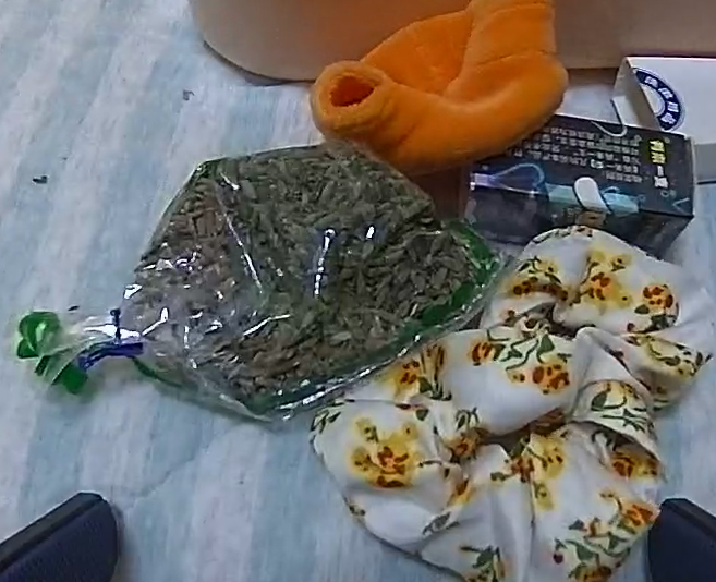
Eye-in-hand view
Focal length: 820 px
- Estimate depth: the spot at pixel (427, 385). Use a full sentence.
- The spot at pixel (427, 385) appears at a camera distance of 148 mm.
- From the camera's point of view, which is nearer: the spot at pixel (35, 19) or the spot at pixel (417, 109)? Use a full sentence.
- Out of the spot at pixel (35, 19) and the spot at pixel (417, 109), closest to the camera is the spot at pixel (417, 109).
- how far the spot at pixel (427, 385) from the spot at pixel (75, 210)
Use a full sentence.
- Measured point to point, the spot at pixel (427, 385) and the spot at pixel (75, 210) are 91 mm apart.
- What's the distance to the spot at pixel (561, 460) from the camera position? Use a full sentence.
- Relative to the camera, the spot at pixel (561, 460) sits at a depth of 136 mm.
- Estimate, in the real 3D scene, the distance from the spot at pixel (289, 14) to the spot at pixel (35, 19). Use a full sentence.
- distance from the spot at pixel (289, 14) to the spot at pixel (35, 19) is roughly 87 mm
